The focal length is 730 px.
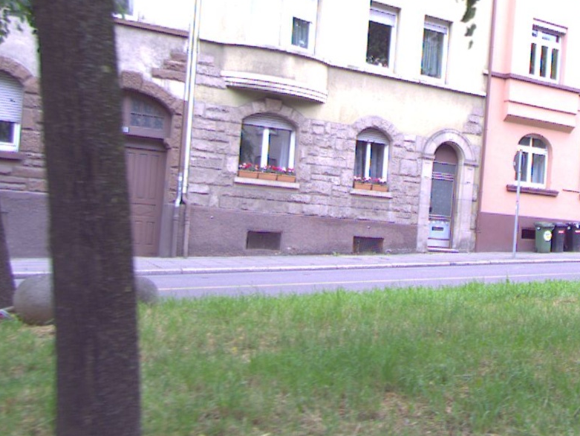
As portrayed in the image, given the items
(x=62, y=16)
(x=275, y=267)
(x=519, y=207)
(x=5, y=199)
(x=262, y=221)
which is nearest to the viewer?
(x=62, y=16)

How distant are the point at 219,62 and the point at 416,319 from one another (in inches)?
512

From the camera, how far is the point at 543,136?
2304 centimetres

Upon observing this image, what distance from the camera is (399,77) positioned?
20.7 metres

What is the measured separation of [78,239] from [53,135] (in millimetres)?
380

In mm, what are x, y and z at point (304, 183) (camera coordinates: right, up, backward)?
(438, 892, -19612)

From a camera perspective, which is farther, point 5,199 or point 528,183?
point 528,183

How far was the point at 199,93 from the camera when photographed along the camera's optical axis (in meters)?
18.4

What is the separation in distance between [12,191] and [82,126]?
14884 millimetres

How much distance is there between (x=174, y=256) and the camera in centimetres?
1683

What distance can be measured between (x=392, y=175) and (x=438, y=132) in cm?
200

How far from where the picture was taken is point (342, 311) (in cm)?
714

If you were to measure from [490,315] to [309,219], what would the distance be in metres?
12.7

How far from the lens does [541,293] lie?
326 inches

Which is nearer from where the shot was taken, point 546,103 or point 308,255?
point 308,255

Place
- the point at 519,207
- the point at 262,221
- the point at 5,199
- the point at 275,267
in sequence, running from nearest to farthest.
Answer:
the point at 275,267
the point at 5,199
the point at 262,221
the point at 519,207

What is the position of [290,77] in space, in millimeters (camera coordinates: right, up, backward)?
(33, 3440, -18857)

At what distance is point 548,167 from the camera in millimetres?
23098

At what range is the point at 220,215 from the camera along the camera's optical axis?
736 inches

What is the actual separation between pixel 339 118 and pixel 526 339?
47.4 feet

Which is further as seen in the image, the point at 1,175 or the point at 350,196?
the point at 350,196

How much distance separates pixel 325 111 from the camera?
19.8 meters

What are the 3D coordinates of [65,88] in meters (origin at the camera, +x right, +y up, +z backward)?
(-0.82, 0.46, -2.85)
